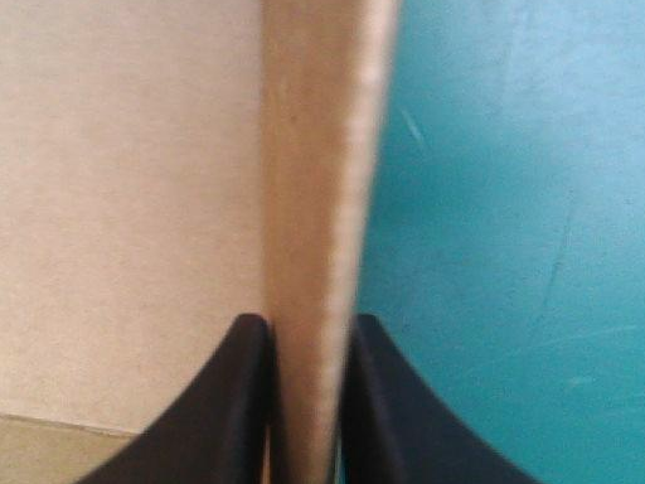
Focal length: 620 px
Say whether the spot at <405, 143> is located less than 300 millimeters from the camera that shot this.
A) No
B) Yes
B) Yes

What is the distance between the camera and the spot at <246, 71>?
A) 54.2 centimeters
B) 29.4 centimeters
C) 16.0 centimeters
C) 16.0 centimeters

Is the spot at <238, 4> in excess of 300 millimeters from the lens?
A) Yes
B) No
B) No

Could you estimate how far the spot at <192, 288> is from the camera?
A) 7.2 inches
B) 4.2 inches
A) 7.2 inches

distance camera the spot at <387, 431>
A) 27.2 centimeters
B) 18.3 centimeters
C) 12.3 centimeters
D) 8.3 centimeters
D) 8.3 centimeters

